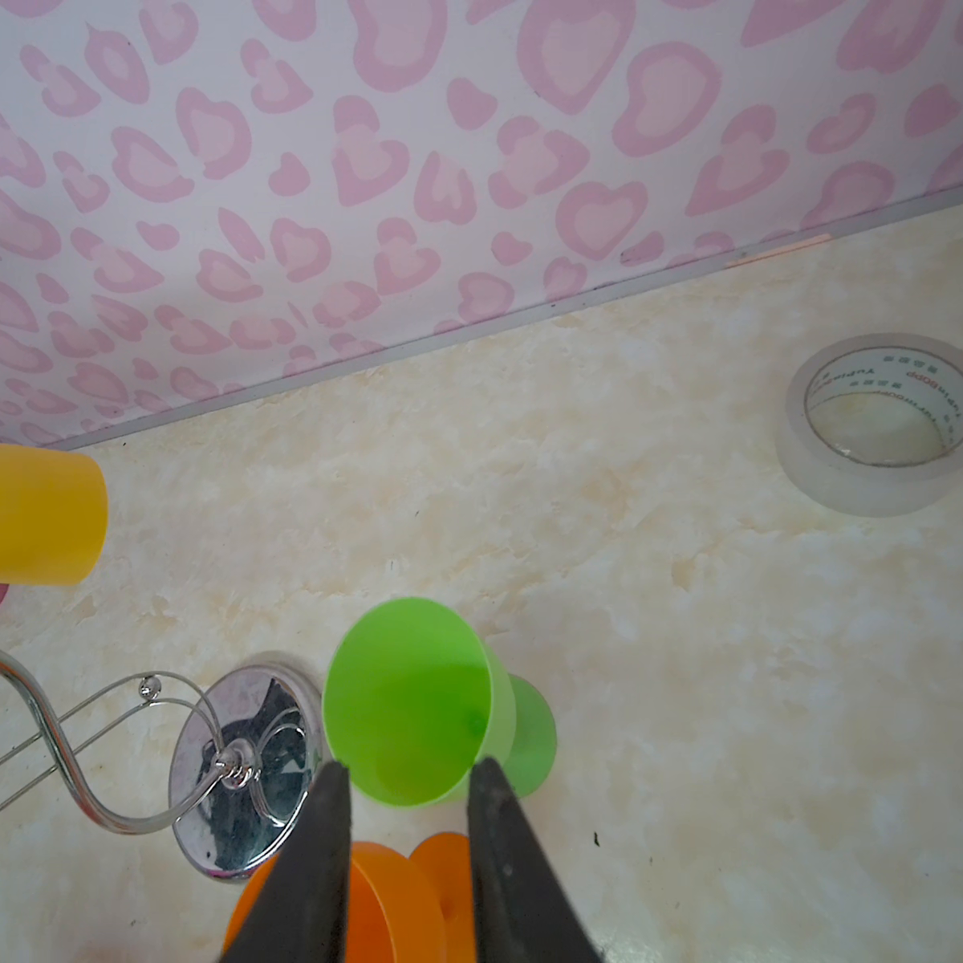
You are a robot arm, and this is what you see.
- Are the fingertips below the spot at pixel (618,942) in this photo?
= no
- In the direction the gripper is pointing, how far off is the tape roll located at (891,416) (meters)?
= 0.272
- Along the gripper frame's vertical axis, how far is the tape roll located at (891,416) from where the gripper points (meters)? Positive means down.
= 0.034
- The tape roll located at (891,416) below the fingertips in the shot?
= no
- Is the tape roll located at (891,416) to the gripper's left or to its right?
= right
